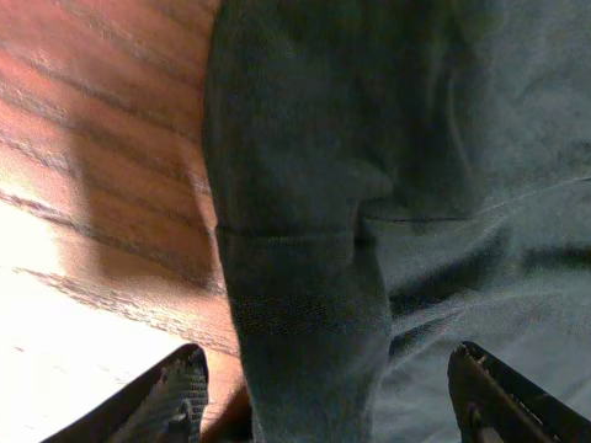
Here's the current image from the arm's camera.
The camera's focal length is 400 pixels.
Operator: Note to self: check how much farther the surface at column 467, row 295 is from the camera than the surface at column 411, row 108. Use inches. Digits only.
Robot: 1.0
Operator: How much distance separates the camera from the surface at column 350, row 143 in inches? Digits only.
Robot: 4.5
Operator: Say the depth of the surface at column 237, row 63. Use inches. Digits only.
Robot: 3.9
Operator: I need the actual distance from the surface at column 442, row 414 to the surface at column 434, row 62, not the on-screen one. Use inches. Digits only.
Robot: 5.4
